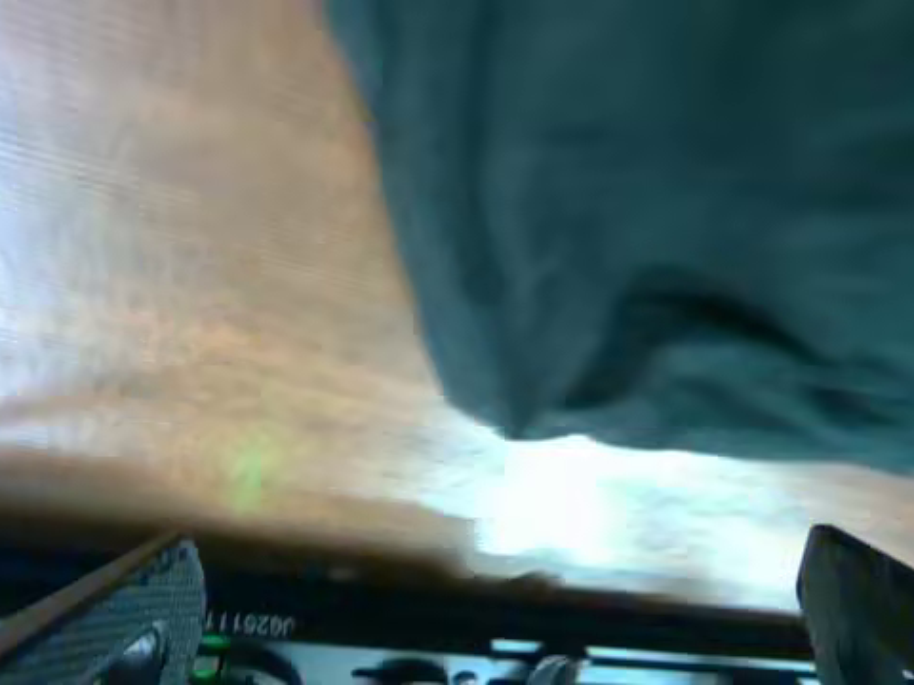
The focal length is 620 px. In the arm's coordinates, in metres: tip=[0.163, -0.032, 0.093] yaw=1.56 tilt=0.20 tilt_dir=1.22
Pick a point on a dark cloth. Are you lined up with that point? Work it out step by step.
Dark cloth: pixel (753, 206)
Spot straight below the gripper: (439, 282)
Offset right in the image: about 0.100 m
Offset up in the image: about 0.018 m
Image right, in the arm's axes = (cos(yaw), sin(yaw)) = (cos(1.56), sin(1.56)) = (0.011, 1.000)
Image up, in the arm's axes = (-sin(yaw), cos(yaw)) = (-1.000, 0.011)
Move = offset right * image right + offset up * image up = 0.100 * (0.011, 1.000) + 0.018 * (-1.000, 0.011) = (-0.017, 0.100) m
Target = tip + move = (0.163, -0.032) + (-0.017, 0.100) = (0.146, 0.068) m
Distance to move = sqrt((-0.017)^2 + 0.100^2) = 0.101 m
Lined up (within 0.02 m)? 0.101 >= 0.02, so no
